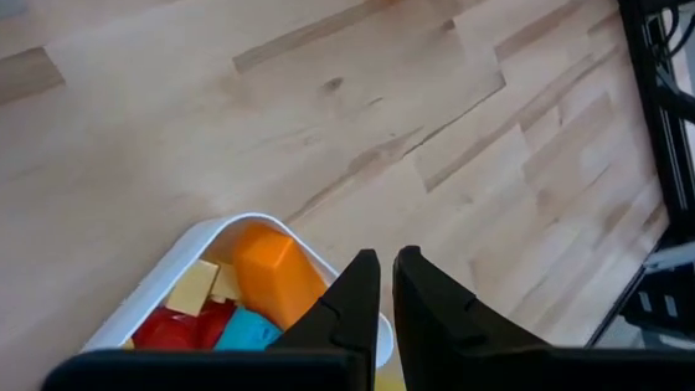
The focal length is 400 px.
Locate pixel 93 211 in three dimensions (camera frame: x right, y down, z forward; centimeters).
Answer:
(-15.1, 1.0, 23.7)

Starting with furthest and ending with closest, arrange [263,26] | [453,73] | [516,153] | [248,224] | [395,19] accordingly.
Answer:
[516,153]
[453,73]
[395,19]
[263,26]
[248,224]

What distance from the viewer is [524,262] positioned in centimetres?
45.7

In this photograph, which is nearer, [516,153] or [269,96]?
[269,96]

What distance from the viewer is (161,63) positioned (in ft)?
0.83

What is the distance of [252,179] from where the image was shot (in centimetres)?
28.8

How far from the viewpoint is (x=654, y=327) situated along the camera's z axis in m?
0.77

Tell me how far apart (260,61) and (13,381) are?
0.24m

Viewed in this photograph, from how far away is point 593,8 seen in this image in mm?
519

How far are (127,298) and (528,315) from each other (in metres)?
0.41

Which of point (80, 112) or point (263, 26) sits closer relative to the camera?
point (80, 112)

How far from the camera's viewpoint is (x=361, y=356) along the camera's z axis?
0.181 feet

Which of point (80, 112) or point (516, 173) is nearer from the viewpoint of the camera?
point (80, 112)

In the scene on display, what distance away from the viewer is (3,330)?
0.712 ft

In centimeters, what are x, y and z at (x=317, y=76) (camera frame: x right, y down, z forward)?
(-2.4, -9.3, 31.2)

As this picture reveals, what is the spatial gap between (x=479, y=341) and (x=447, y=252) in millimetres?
343

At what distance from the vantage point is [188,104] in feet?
0.86

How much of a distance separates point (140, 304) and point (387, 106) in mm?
243

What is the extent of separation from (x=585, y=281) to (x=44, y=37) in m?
0.61

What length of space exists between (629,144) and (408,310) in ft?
2.12

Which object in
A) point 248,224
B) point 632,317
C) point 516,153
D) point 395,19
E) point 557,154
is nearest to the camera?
point 248,224

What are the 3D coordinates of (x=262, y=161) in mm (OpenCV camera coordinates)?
(-62, -24, 291)

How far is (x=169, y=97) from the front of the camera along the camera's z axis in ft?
0.84
